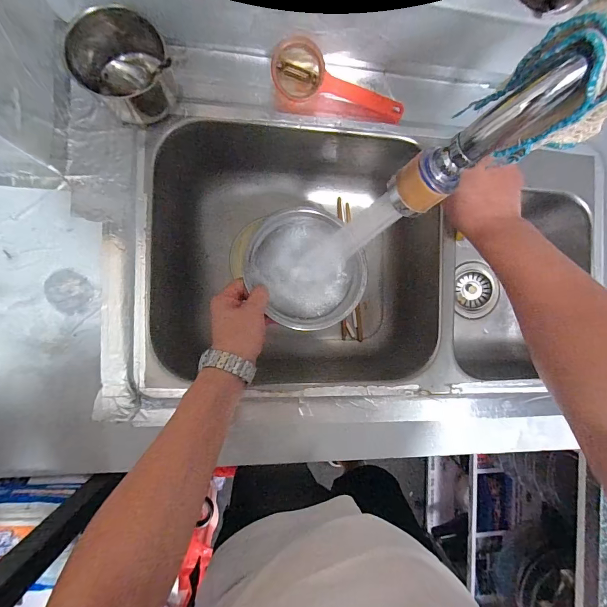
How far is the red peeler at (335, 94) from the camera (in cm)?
47.0
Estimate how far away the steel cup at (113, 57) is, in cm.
41.7
